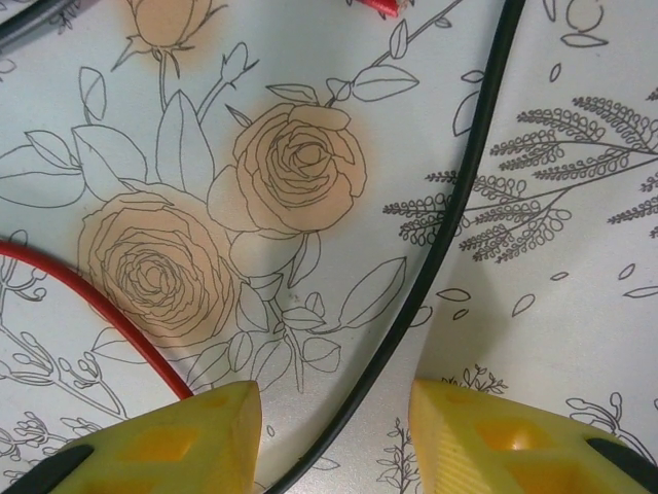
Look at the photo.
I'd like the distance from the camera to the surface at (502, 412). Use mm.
74 millimeters
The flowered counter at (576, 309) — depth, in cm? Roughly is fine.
8 centimeters
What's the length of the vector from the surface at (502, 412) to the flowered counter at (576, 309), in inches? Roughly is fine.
1 inch
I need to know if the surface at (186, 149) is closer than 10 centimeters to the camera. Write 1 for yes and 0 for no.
1
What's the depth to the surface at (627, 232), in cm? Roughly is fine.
8 centimeters
